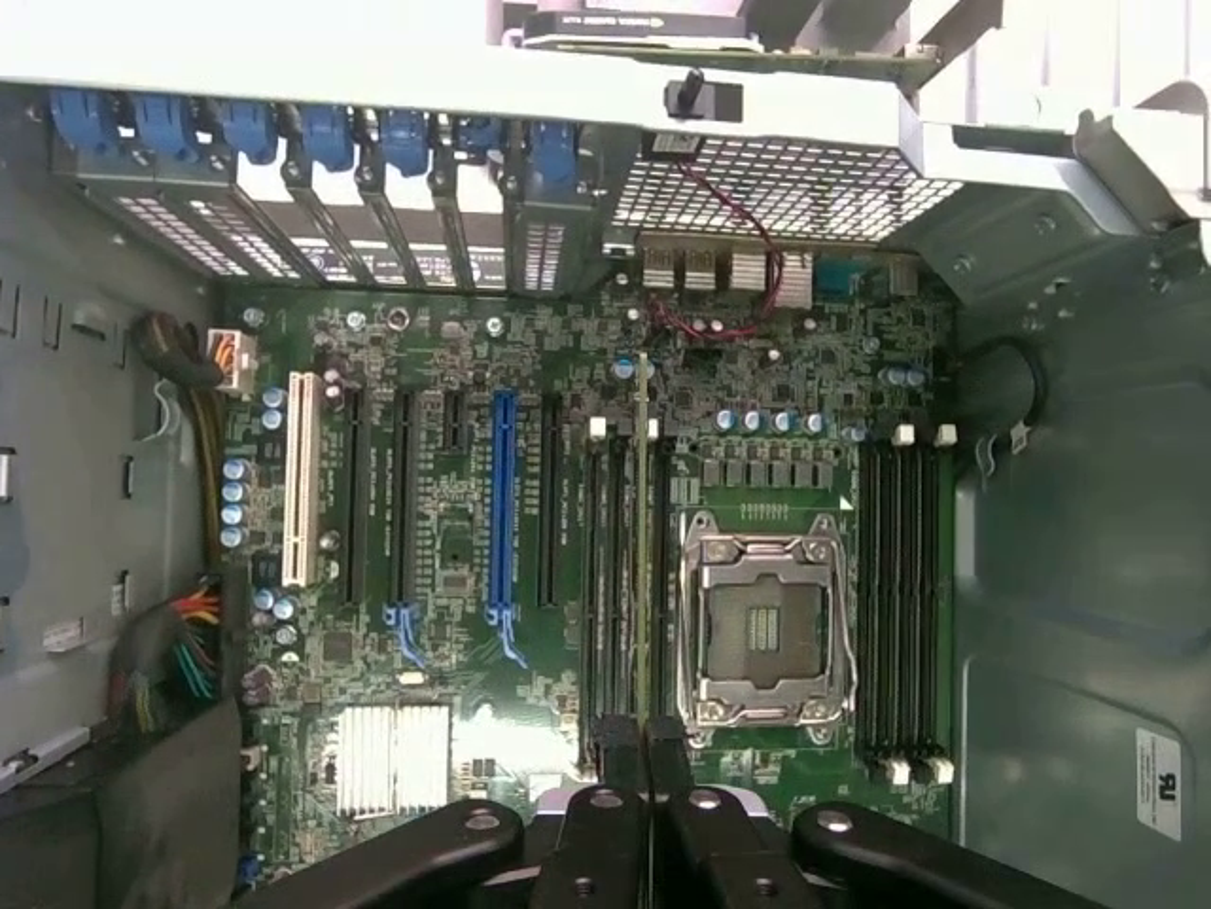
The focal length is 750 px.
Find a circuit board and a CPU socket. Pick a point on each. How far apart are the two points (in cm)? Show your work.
Circuit board: at (477, 616), depth ≈ 31.4 cm
CPU socket: at (763, 629), depth ≈ 32.5 cm
Gap across the image ≈ 12.3 cm
Depth gap = 32.5 - 31.4 = 1.1 cm
Straight-line distance = √(gap across the image² + depth gap²) = √(12.3² + 1.1²) = 12.3 cm
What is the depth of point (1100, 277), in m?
0.242
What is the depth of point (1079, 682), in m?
0.265
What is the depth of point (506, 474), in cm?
31.0
